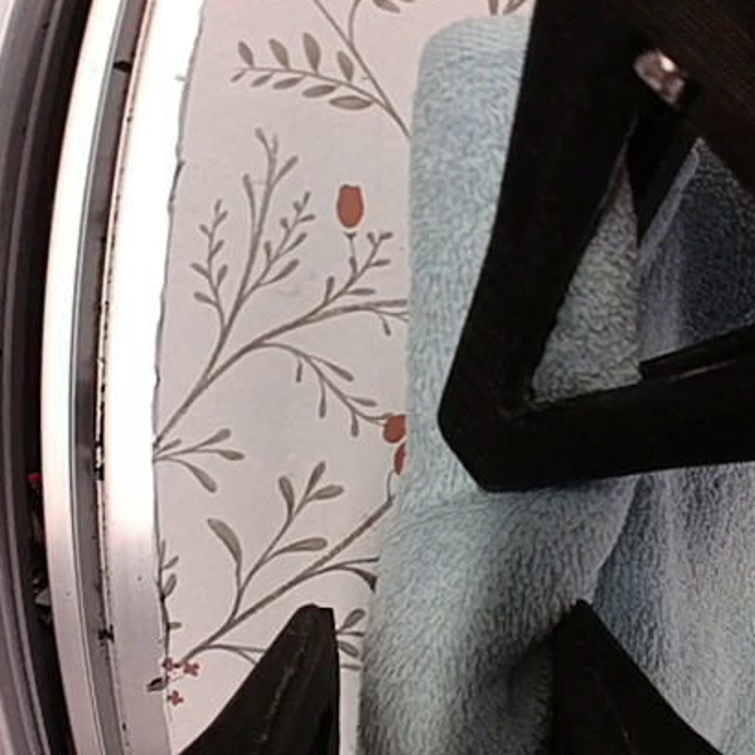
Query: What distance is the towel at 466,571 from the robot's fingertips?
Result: approx 0.018 m
